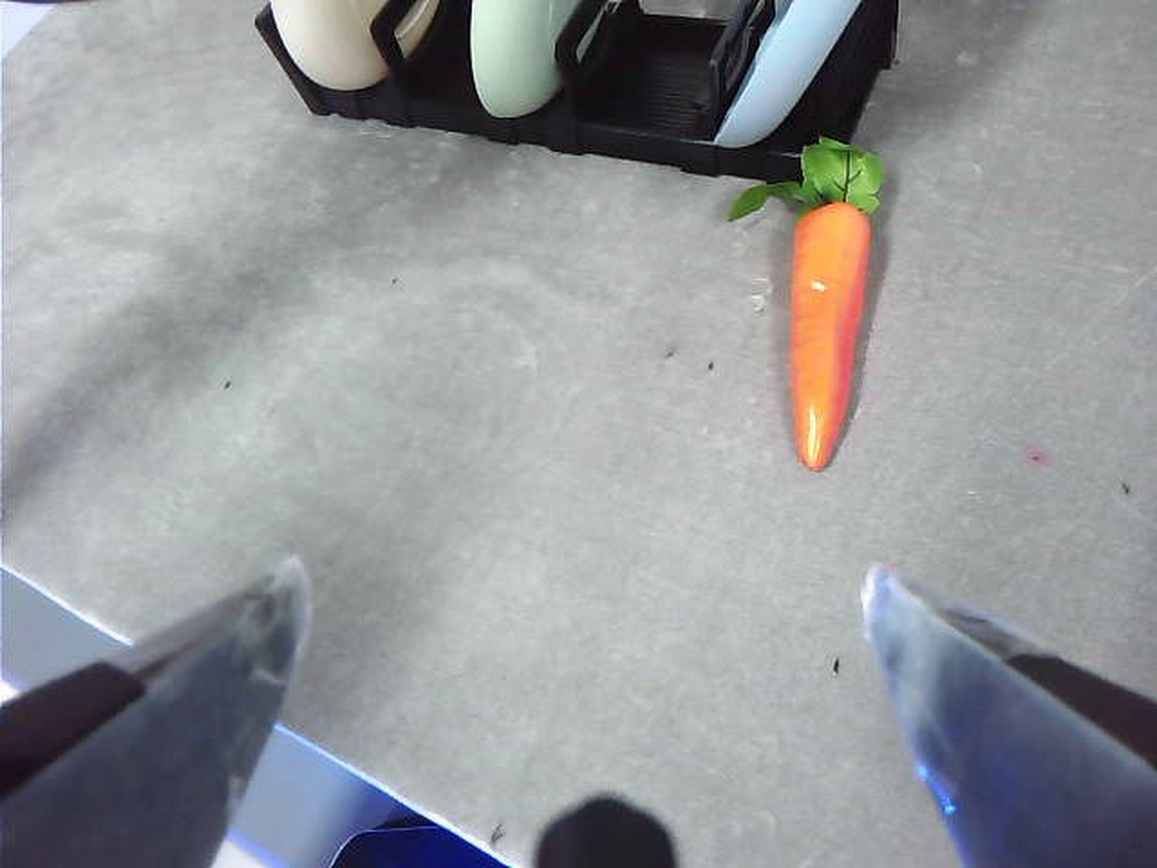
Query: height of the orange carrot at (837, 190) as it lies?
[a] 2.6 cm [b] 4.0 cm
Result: [b] 4.0 cm
